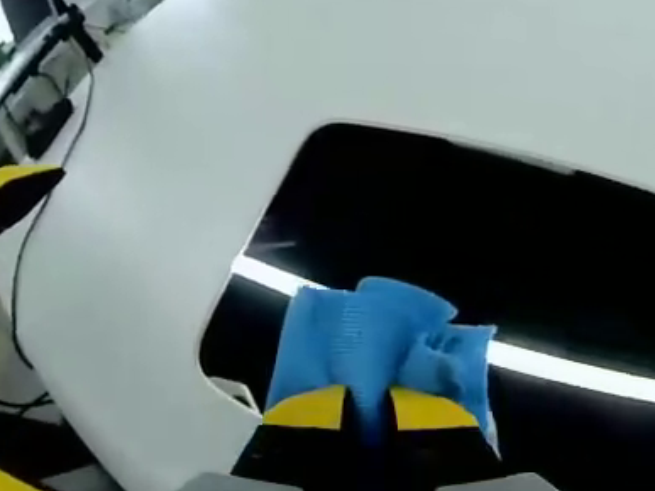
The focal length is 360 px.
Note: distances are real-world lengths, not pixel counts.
<question>Kindly provide the distance between the point at (503,380) and the point at (156,232).</question>
<answer>0.210 m</answer>
<question>In this picture, how far from the camera is the point at (503,380)?</question>
<answer>0.118 m</answer>
<question>Give me the depth of the point at (241,424).</question>
<answer>0.144 m</answer>
<question>Let me know the depth of the point at (88,397).</question>
<answer>0.174 m</answer>
<question>depth from camera for the point at (137,210)</question>
<answer>0.230 m</answer>
